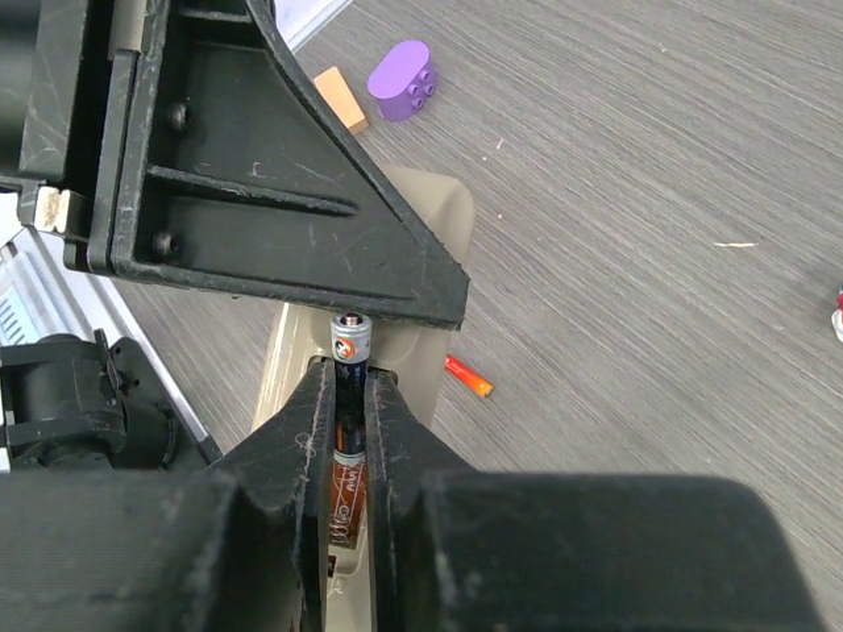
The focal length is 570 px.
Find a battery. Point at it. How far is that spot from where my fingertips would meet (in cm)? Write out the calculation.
Where the fingertips would meet: at (349, 382), depth ≈ 14.9 cm
Battery: at (352, 328), depth ≈ 13.8 cm
Forward = object depth − fingertip depth = 13.8 − 14.9 = -1.1 cm
Right of the fingertips ≈ 0.1 cm
Down from the fingertips ≈ -1.4 cm
Straight-line distance = √(forward² + right² + down²) = √((-1.1)² + 0.1² + (-1.4)²) = 1.8 cm
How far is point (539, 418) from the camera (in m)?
0.383
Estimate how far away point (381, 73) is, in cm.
48.9
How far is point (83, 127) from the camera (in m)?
0.124
